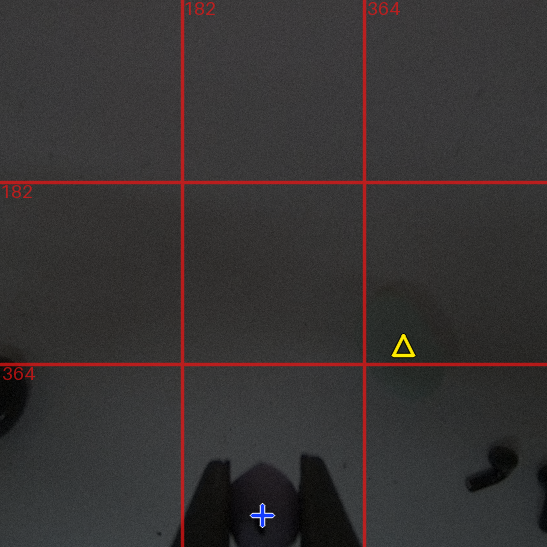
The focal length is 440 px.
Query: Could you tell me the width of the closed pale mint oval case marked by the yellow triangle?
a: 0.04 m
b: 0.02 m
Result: a: 0.04 m
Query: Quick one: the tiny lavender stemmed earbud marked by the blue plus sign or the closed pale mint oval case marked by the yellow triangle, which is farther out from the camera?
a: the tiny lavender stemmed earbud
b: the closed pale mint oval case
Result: b: the closed pale mint oval case
